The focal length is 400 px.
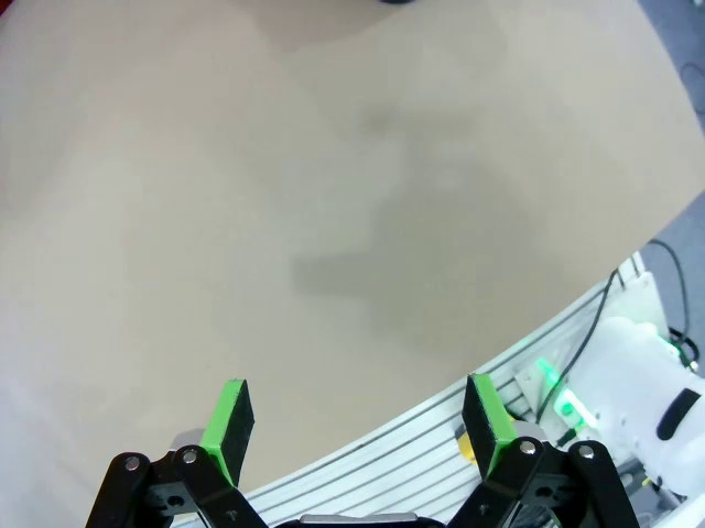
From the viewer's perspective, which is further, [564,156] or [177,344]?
[177,344]

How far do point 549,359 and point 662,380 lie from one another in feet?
0.531

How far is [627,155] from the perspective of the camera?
0.286 meters

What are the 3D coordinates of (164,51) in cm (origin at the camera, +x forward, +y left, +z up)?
(26.6, 15.4, 18.1)

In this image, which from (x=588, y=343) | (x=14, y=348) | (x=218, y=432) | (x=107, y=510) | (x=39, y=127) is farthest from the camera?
(x=588, y=343)

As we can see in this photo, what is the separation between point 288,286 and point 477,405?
214mm

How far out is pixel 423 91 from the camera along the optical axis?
10.94 inches

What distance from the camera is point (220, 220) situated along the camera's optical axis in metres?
0.297

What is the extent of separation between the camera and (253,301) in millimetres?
311

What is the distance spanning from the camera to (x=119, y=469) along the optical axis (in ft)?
0.280

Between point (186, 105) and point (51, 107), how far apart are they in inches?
5.93

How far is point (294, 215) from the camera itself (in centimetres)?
29.7

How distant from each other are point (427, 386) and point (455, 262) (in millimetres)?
109

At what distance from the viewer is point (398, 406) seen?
331 mm

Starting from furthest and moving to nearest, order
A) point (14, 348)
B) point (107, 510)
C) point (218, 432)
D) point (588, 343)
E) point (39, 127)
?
point (588, 343)
point (14, 348)
point (39, 127)
point (218, 432)
point (107, 510)

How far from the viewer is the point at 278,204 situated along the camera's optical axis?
295 millimetres

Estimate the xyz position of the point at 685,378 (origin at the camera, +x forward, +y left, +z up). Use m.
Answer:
(0.289, -0.334, -0.108)

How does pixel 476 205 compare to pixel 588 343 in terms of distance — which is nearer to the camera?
pixel 476 205

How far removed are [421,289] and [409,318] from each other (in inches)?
0.99

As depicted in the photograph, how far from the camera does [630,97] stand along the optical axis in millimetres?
274

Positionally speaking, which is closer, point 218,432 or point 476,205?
point 218,432

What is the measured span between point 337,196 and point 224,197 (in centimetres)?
8.8

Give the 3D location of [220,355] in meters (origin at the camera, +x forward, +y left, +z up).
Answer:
(0.321, 0.112, -0.071)
